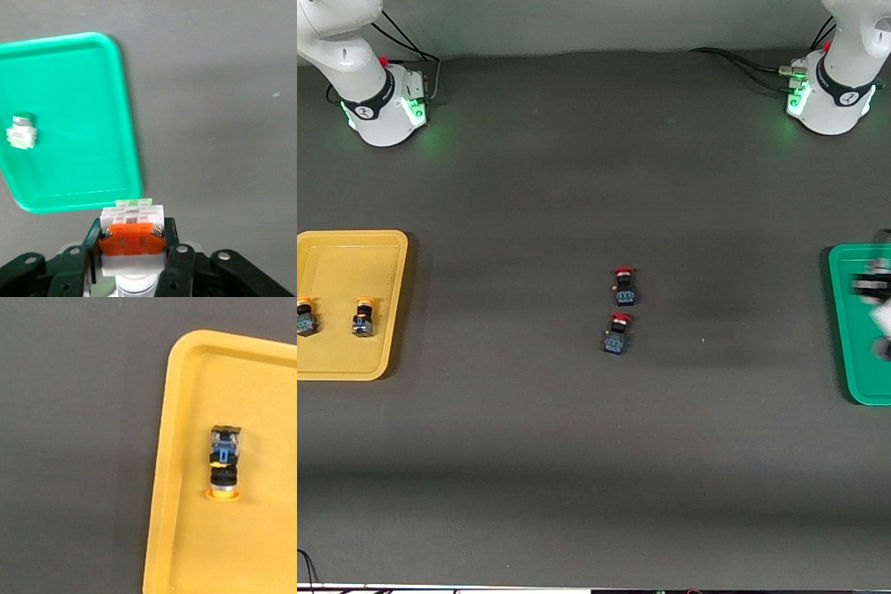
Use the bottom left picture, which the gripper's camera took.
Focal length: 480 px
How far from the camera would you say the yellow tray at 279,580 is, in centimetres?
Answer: Depth: 54.9 centimetres.
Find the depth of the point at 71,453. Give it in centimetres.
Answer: Maybe 58.2 centimetres.
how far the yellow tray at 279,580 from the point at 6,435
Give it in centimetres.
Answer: Roughly 35.9 centimetres.
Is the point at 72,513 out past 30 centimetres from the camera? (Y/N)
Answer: Y
